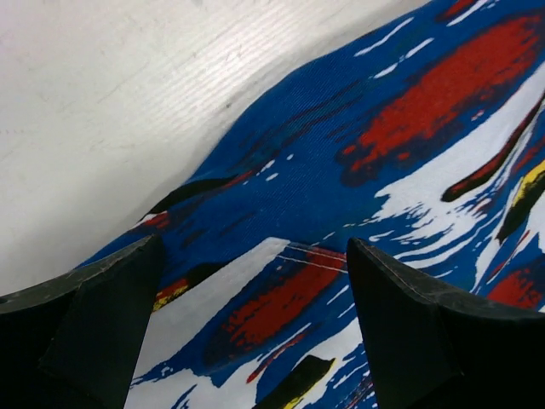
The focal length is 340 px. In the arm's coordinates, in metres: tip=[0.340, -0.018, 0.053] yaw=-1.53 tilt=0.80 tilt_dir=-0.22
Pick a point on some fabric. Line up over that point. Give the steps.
Fabric: at (400, 142)
Where the gripper would land: (250, 241)
Gap right in the image ≈ 0.073 m
Gap up in the image ≈ 0.046 m
Image right, in the arm's axes = (cos(yaw), sin(yaw)) = (cos(-1.53), sin(-1.53)) = (0.041, -0.999)
Image up, in the arm's axes = (-sin(yaw), cos(yaw)) = (0.999, 0.041)
Move = gap right × image right + gap up × image up = 0.073 × (0.041, -0.999) + 0.046 × (0.999, 0.041) = (0.049, -0.071) m
Goal = tip + move = (0.340, -0.018) + (0.049, -0.071) = (0.389, -0.089) m
Distance to move = √(0.049² + (-0.071)²) = 0.086 m
Lined up before the move (within 0.02 m)? 0.086 ≥ 0.02, so no
